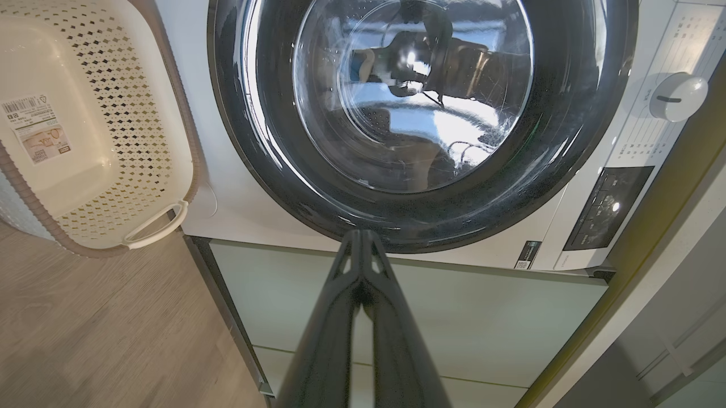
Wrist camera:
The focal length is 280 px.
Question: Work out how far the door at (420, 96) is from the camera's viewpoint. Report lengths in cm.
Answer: 37.1 centimeters

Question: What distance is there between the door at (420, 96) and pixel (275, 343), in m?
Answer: 0.765 meters

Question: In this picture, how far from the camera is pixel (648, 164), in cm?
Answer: 36.0 centimeters

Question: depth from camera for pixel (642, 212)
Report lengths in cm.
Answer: 40.3 centimeters

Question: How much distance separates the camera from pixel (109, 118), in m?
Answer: 0.419 meters

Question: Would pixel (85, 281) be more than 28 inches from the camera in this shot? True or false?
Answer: false

